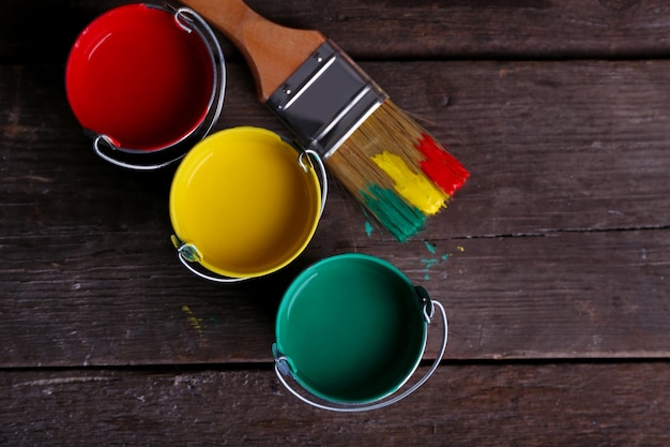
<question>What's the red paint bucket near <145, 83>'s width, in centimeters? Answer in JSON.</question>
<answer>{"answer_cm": 8.8}</answer>
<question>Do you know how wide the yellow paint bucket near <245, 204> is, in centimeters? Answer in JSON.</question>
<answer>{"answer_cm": 9.2}</answer>
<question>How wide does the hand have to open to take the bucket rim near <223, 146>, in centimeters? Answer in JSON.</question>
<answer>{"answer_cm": 8.1}</answer>
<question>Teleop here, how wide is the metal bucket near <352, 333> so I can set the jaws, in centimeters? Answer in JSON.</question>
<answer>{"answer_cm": 8.7}</answer>
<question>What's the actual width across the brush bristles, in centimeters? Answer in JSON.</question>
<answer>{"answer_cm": 5.3}</answer>
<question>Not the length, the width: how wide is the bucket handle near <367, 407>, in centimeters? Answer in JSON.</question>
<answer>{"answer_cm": 8.7}</answer>
